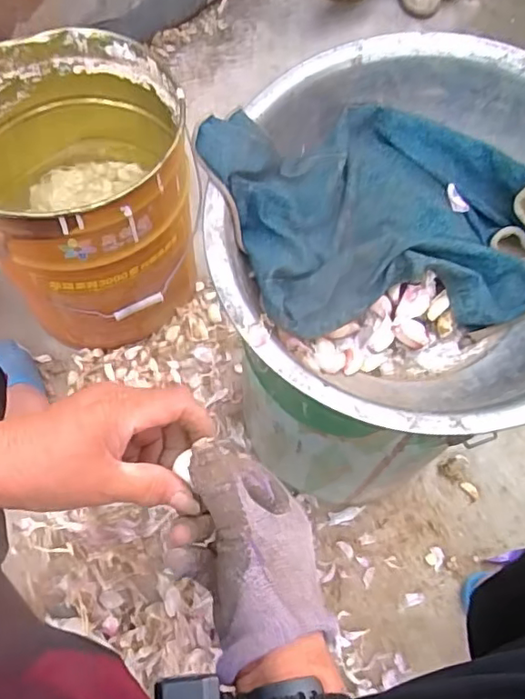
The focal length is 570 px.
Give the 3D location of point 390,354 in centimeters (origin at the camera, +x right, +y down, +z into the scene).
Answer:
(11.6, 0.6, 52.4)

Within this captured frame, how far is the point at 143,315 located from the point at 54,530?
33.3cm

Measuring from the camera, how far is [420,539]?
0.788m

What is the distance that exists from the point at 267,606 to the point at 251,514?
0.054 metres

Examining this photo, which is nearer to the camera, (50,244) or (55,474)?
(55,474)

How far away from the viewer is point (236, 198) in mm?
474

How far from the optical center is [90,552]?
743 millimetres

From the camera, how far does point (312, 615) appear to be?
0.968 ft

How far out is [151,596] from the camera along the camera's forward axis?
0.713 meters

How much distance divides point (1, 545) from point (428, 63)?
523 millimetres

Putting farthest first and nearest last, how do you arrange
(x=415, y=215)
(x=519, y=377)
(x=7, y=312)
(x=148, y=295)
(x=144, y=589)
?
(x=7, y=312) → (x=148, y=295) → (x=144, y=589) → (x=415, y=215) → (x=519, y=377)

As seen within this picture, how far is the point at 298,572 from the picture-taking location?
1.024 feet

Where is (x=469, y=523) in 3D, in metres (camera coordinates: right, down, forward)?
(0.289, 0.246, 0.800)

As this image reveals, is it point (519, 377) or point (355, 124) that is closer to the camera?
point (519, 377)

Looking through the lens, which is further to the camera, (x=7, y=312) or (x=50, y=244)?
(x=7, y=312)

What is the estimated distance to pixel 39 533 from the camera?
0.763 metres

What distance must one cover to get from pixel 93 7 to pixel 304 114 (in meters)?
0.958

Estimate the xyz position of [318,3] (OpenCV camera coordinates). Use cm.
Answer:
(12.7, -79.3, 136.0)

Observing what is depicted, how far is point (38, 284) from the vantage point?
2.395 feet

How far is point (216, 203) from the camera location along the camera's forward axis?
18.41 inches

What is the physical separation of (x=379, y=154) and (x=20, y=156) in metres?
0.601

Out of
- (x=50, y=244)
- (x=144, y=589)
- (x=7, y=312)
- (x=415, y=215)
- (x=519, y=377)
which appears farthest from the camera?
(x=7, y=312)

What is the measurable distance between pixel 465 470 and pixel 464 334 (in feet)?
1.231
